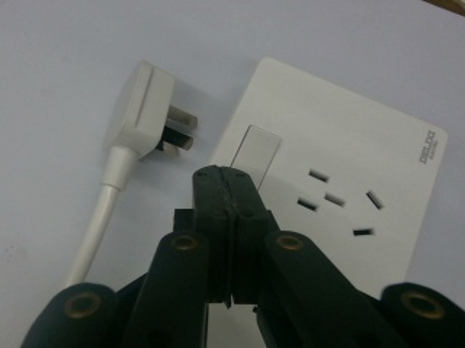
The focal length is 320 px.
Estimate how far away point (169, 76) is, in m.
0.13
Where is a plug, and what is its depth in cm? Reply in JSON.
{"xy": [138, 134], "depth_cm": 12.0}
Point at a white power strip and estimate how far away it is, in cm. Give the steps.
Position in the image: (337, 155)
Edges: (224, 136), (421, 218)
Apparent size = √((421 - 224)² + (218 - 136)²) = 213 px
Actual size ≈ 8.2 cm
Distance from the camera = focal length · actual size / apparent size = 320 · 8.2 / 213 = 12.3 cm
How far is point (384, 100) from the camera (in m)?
0.16
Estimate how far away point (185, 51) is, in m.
0.17
